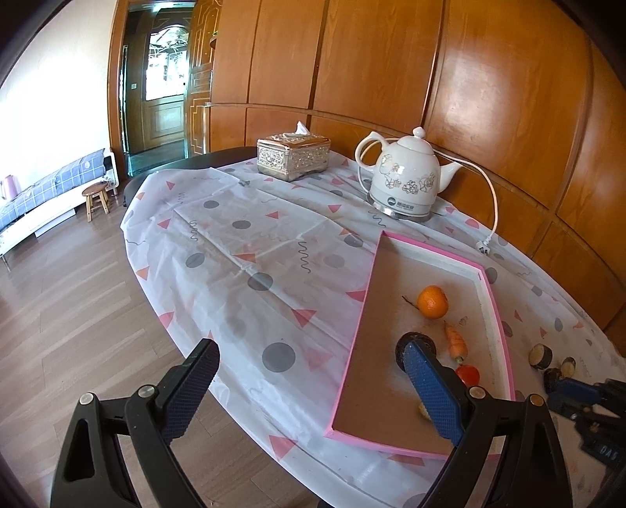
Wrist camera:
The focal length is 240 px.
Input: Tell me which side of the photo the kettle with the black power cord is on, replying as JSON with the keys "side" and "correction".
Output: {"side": "right", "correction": "The kettle's power cord is white, not black."}
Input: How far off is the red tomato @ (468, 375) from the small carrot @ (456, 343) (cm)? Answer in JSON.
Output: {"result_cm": 4.4}
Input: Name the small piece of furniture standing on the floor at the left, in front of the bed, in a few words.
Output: A small wooden stool.
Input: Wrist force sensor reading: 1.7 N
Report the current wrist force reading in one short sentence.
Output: The wrist force sensor reads 1.7 N.
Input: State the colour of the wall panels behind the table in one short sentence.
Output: The wall panels are a warm orange-brown.
